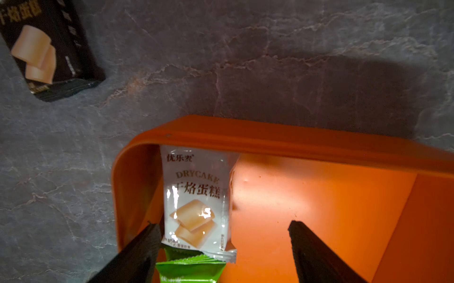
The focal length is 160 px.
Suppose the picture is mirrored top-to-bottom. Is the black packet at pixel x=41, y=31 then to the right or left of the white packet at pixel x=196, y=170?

Left.

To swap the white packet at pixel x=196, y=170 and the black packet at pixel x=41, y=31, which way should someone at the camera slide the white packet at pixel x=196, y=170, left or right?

Left.

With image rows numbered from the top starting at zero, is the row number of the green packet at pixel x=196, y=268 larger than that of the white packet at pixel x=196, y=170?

Yes.

